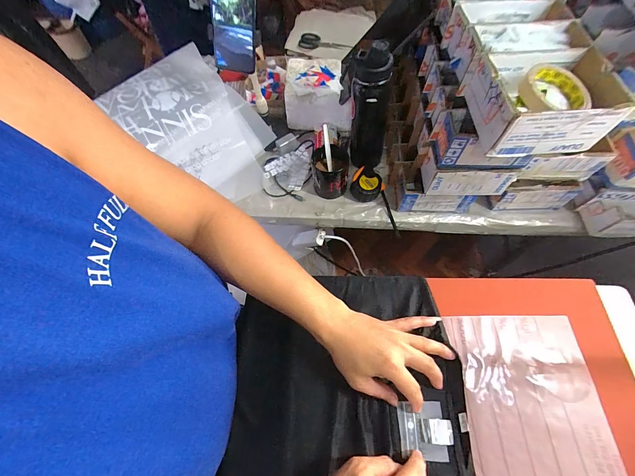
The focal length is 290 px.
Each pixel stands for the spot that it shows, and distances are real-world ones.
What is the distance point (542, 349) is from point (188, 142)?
76.5 centimetres

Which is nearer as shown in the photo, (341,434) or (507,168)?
(341,434)

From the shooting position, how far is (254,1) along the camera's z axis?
478mm

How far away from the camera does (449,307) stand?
16.90 inches

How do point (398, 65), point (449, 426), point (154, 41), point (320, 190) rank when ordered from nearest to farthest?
point (449, 426), point (320, 190), point (398, 65), point (154, 41)

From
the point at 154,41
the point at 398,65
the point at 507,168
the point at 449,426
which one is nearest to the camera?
the point at 449,426

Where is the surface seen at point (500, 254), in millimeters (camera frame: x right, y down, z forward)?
(758, 67, 1194)

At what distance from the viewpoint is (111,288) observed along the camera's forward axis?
18.4 cm

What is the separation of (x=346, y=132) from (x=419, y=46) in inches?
9.74

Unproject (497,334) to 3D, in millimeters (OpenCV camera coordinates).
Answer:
(258, 137, 413)

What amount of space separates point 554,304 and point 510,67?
1.191 feet

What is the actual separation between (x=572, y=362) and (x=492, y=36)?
487 mm

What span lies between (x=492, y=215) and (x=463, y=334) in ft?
1.20

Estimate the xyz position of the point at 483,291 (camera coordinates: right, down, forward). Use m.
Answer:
(0.252, 0.081, 0.439)

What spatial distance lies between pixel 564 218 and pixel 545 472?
515 millimetres

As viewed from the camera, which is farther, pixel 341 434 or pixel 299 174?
pixel 299 174

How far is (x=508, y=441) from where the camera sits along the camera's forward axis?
1.174ft

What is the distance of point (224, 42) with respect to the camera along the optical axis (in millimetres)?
519

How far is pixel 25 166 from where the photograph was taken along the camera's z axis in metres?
0.16

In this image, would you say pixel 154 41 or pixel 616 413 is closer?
pixel 616 413

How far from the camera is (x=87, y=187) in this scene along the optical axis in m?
0.19

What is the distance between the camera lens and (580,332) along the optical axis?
16.15 inches

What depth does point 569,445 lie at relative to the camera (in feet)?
1.15
